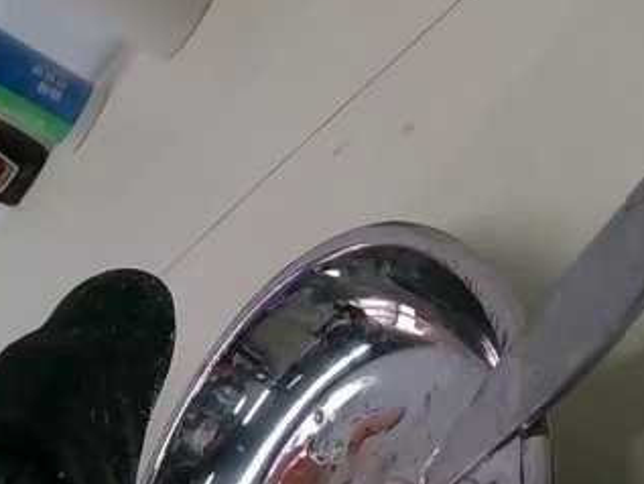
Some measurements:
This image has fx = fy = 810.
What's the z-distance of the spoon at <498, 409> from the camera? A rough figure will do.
5 inches.
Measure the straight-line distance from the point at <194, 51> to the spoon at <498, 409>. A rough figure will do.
17 inches.
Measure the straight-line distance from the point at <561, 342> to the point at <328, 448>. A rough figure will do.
4 inches.
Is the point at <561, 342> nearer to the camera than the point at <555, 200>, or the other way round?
The point at <561, 342>.
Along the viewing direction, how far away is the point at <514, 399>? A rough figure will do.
5 inches.
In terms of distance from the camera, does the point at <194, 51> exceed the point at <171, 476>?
Yes.
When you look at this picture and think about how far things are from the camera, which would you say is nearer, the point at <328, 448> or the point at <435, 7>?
The point at <328, 448>.
